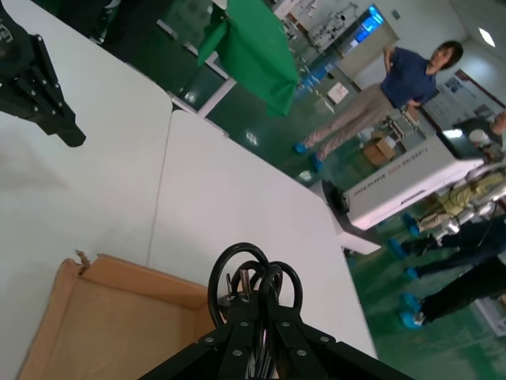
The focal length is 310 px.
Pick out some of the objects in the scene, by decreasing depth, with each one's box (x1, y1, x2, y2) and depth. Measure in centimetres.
- blue display screen: [356, 6, 384, 43], 443.9 cm
- brown cardboard box: [363, 132, 395, 167], 408.1 cm
- white robot cabinet: [312, 130, 485, 254], 172.6 cm
- green cloth: [198, 0, 299, 115], 146.5 cm
- small cardboard box: [18, 255, 214, 380], 35.6 cm

